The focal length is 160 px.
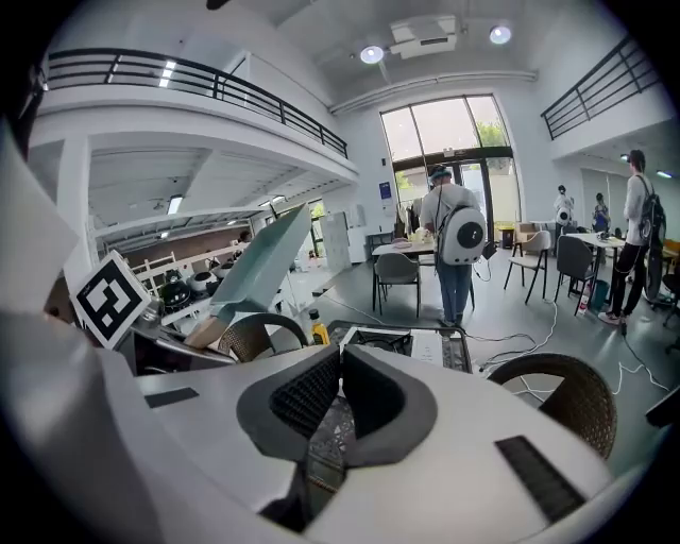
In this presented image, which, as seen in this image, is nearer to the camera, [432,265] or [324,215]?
[432,265]

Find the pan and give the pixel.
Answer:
(260,260)

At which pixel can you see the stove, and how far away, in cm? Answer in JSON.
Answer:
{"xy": [388, 341], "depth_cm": 49.4}

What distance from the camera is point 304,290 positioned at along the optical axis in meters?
3.818

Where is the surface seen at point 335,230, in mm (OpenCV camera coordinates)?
(-203, -1156, 4907)

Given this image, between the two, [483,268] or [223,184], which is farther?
[223,184]

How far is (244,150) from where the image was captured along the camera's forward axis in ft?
5.374

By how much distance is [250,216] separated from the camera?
219.5 cm

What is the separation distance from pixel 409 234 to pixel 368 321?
3217mm

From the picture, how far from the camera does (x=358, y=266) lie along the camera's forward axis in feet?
14.957

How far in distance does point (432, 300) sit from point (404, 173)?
12.477 ft

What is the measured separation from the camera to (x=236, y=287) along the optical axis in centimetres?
28.9

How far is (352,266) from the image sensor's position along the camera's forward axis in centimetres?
491.6

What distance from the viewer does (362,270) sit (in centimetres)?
402.3

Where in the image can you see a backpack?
[457,250]

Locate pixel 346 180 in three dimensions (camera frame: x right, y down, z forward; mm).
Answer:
(138, -2339, 4001)

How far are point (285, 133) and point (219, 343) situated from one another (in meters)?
2.701

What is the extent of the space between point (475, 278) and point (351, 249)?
3368mm

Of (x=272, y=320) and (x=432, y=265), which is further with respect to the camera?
(x=432, y=265)

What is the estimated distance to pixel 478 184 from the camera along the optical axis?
3.288 metres
